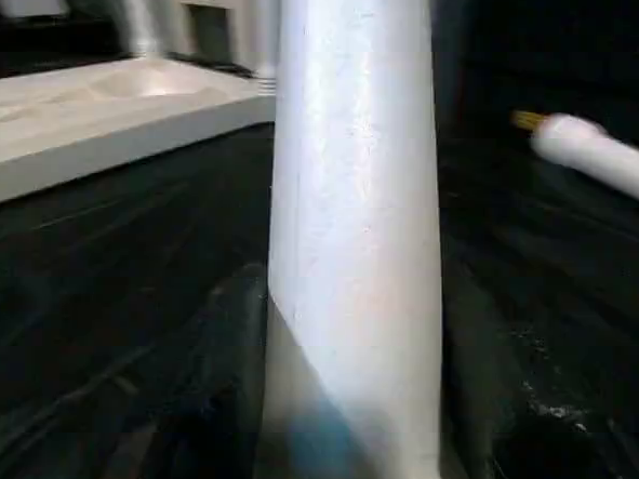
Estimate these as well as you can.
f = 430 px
the upright leg at pixel [356, 221] z distance from camera (inches): 3
the spot at pixel [103, 347] z-depth (inches): 9
estimated 3D distance, the spot at pixel [186, 397] to the upright leg at pixel [356, 221] (inches): 2
depth to the spot at pixel [183, 364] (inches): 3
distance from camera to the spot at pixel [329, 258] (inches): 3
estimated depth of the spot at pixel [309, 329] (inches): 3
the spot at pixel [303, 148] z distance from camera (inches): 4
